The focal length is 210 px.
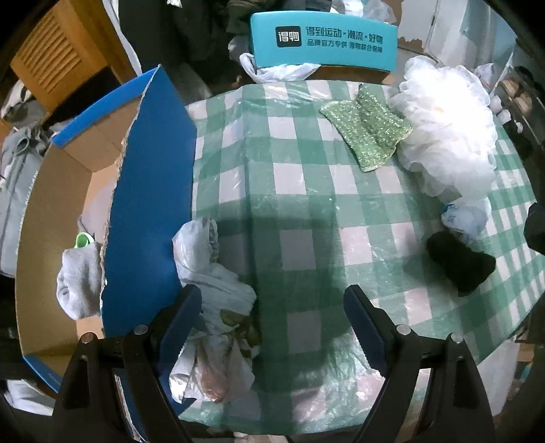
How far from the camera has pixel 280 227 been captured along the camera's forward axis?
180mm

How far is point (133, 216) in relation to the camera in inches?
4.31

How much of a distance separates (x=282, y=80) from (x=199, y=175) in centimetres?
30.6

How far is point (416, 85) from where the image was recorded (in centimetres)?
14.0

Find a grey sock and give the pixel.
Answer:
[80,283]

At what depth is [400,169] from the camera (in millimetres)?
207

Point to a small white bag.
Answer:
(467, 218)

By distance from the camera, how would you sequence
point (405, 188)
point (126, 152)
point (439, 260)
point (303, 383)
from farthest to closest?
point (405, 188), point (439, 260), point (303, 383), point (126, 152)

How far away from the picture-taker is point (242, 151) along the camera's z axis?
0.670 ft

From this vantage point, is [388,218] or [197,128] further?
[197,128]

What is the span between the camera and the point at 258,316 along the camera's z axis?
0.513 ft

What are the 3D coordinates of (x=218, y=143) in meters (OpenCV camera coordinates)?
(-0.062, -0.099, 0.223)

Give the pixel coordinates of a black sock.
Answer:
(460,262)

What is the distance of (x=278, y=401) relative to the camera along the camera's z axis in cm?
13.1

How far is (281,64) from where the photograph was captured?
0.341m

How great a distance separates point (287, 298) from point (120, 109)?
0.274 metres

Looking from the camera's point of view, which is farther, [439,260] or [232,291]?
[439,260]

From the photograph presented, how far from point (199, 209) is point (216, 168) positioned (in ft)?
0.159

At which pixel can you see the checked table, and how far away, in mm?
(300, 204), 189 mm

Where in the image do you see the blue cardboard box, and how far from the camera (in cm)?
(150, 204), 13.0 cm

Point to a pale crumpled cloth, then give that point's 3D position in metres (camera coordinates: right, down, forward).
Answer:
[211,290], at (-0.042, 0.042, 0.138)

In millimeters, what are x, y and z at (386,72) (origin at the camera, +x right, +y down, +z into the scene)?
(288, -395, 353)

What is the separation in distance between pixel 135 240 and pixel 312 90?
26.4 cm
